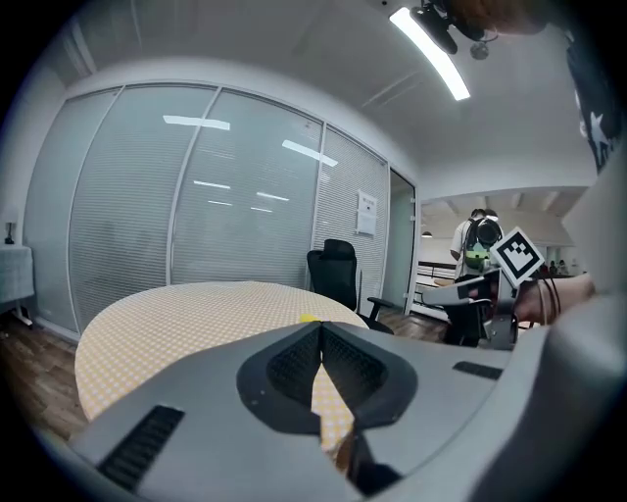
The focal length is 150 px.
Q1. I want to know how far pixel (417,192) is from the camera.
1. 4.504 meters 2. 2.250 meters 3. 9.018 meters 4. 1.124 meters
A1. 2. 2.250 meters

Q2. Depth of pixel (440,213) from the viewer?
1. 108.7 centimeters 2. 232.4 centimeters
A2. 2. 232.4 centimeters

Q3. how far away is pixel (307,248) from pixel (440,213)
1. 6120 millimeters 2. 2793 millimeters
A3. 2. 2793 millimeters

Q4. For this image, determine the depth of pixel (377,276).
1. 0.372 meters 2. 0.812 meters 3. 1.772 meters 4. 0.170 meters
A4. 3. 1.772 meters

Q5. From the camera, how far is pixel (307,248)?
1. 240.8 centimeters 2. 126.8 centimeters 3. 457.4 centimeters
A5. 2. 126.8 centimeters

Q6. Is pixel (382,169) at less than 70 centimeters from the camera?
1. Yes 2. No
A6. 2. No

